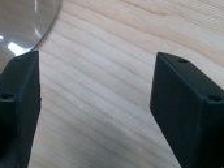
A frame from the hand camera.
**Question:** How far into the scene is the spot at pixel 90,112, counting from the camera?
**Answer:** ~0.132 m

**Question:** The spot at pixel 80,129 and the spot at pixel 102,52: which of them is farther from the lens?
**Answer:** The spot at pixel 102,52

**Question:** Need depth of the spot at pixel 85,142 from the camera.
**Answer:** ~0.125 m

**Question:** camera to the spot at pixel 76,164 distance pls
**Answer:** ~0.120 m

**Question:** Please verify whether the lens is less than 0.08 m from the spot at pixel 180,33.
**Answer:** No

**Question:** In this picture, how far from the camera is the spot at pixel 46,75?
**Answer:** ~0.139 m

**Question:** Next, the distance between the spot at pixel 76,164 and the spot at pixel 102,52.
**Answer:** ~0.058 m

